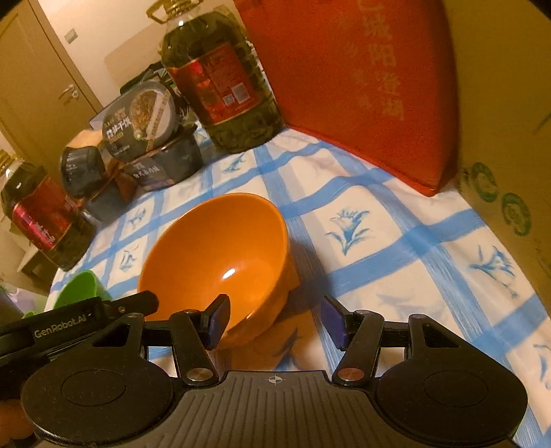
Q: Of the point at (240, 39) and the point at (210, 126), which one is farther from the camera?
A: point at (210, 126)
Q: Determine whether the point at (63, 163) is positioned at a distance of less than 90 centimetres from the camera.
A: yes
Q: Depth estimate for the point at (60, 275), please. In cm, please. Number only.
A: 50.4
